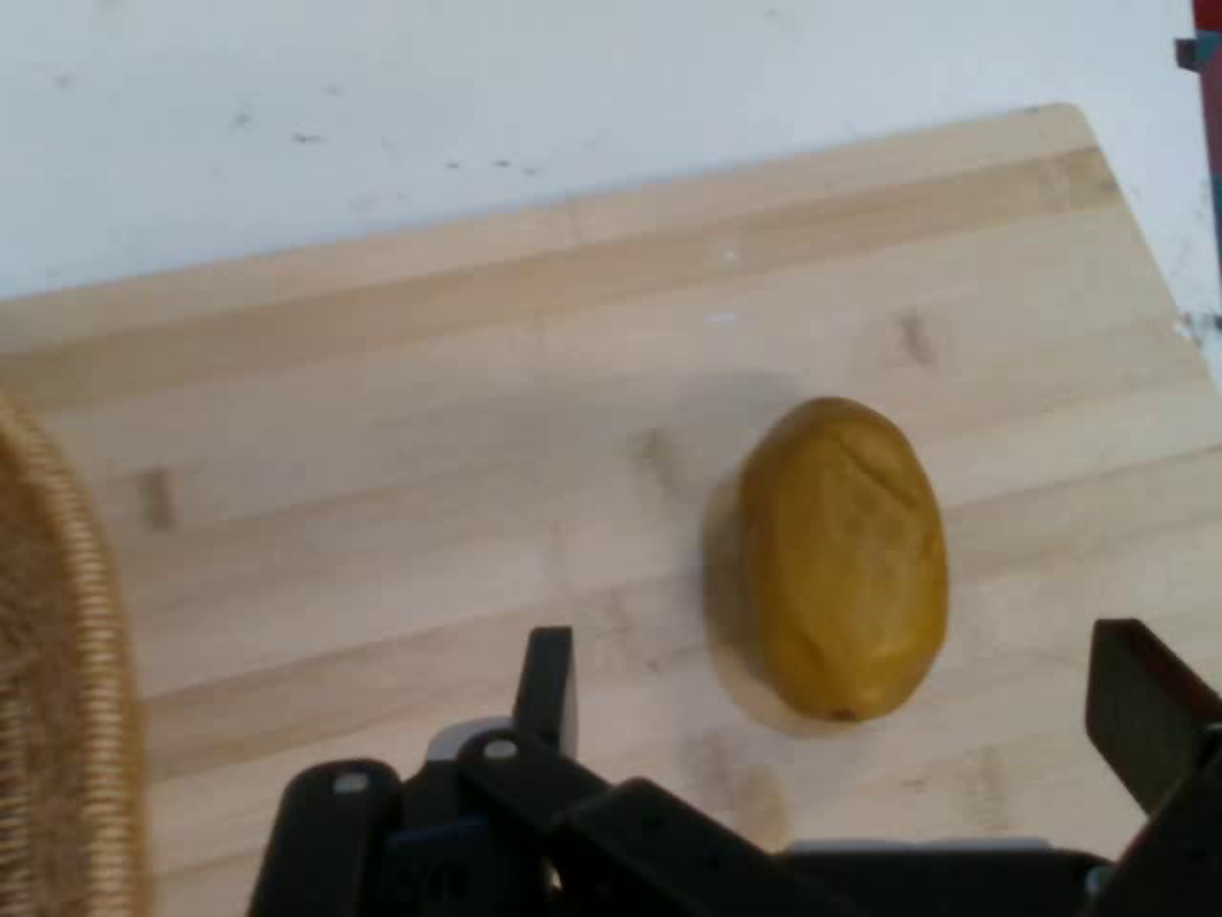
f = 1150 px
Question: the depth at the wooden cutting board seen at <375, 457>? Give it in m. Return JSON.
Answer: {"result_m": 0.368}

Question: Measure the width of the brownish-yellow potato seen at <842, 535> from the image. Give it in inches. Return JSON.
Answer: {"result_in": 2.1}

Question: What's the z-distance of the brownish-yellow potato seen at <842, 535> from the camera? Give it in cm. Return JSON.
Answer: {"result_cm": 31.0}

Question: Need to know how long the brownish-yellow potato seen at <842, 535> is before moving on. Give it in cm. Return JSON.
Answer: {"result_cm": 9.1}

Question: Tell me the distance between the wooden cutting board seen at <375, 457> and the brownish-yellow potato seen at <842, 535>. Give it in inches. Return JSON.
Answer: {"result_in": 5.9}

